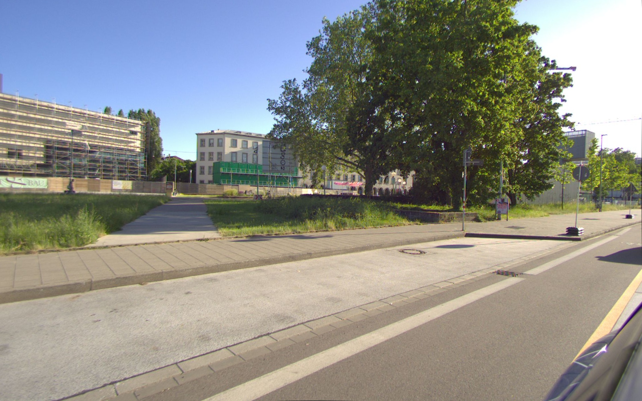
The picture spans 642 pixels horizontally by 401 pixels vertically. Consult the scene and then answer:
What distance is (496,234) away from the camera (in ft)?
43.1

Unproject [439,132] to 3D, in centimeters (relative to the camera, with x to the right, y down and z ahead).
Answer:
(609, -308, 1652)

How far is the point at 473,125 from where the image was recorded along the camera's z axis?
61.5 ft

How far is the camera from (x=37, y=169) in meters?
71.2

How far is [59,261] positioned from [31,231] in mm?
2156

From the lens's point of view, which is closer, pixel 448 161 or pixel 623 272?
pixel 623 272

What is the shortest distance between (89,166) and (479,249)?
91.9 meters

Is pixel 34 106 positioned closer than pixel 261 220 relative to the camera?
No

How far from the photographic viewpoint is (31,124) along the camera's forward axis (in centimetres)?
7106

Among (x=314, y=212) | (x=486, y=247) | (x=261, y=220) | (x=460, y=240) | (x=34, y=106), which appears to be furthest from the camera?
(x=34, y=106)

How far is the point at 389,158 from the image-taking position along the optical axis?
2131cm

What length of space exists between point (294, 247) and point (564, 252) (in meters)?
7.89

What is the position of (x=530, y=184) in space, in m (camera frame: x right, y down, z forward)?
(21.91, -1.18, 33.98)

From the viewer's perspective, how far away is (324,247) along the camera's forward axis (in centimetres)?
824

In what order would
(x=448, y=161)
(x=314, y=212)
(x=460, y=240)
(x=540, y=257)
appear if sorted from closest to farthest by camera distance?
(x=540, y=257), (x=460, y=240), (x=314, y=212), (x=448, y=161)

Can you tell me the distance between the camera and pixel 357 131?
97.3 feet

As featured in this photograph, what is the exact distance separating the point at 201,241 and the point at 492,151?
17.4 metres

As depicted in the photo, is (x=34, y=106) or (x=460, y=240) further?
(x=34, y=106)

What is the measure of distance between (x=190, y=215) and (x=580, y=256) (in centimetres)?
1395

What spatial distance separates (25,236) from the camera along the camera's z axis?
695 cm

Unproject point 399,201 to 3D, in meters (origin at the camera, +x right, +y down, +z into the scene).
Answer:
(6.04, 0.32, 24.17)

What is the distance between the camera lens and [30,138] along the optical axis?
71.0m

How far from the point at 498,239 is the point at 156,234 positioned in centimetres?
1127
